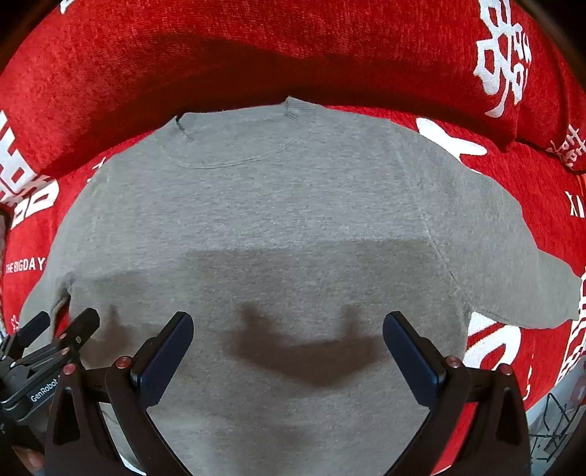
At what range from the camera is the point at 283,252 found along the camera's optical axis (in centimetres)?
16.4

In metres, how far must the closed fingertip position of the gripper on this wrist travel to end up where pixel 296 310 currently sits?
0.025

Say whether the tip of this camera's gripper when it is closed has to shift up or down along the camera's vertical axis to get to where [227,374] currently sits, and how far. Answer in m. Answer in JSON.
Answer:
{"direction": "down", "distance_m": 0.058}

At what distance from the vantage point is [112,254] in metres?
0.178

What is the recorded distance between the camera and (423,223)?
16.0 centimetres

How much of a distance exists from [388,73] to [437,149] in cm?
9.1

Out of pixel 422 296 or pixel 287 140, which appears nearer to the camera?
pixel 422 296

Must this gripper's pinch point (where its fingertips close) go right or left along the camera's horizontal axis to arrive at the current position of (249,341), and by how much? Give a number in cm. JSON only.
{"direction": "left", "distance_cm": 2.8}

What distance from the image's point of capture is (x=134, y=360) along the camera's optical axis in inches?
2.52

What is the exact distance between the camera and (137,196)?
19.3cm

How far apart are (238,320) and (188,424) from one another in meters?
0.113

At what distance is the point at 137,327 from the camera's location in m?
0.158

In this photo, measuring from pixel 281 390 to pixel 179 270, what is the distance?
0.122m

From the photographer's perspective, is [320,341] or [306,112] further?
[306,112]

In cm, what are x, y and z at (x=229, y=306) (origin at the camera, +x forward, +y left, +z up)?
(15.8, 4.2, -4.2)

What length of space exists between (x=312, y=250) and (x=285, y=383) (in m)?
0.100

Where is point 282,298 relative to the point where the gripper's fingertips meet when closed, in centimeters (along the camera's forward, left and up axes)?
(2.7, 0.5, 0.1)

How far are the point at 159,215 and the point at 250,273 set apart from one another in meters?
0.106

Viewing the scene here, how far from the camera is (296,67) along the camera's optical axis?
0.527 feet

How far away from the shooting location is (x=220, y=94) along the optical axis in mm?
189

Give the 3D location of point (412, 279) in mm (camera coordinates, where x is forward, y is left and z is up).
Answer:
(150, -94, -23)

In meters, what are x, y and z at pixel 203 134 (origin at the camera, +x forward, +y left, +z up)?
(0.204, 0.089, 0.120)

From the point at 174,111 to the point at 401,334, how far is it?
292 millimetres

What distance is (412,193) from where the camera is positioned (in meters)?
0.167
